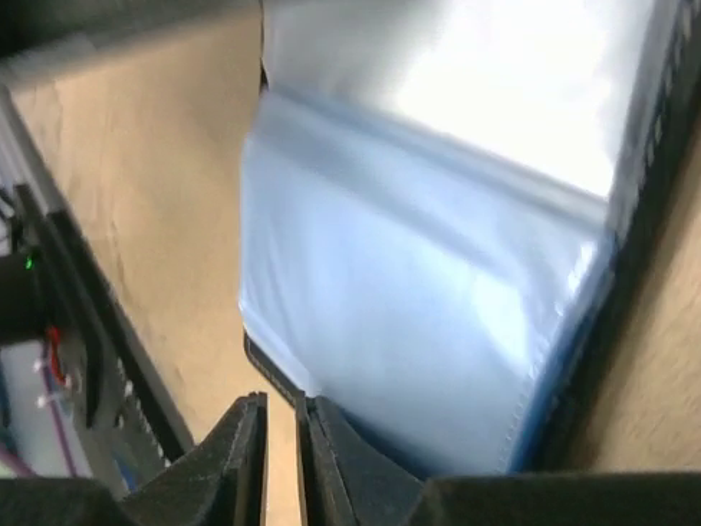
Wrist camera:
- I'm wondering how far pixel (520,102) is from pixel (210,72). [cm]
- 11.5 cm
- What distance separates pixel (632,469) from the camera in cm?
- 10.1 cm
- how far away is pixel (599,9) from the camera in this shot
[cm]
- 9.0 cm
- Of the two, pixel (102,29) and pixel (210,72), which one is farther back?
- Pixel (210,72)
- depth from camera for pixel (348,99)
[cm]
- 13.7 cm
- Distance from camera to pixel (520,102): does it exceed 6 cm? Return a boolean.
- True
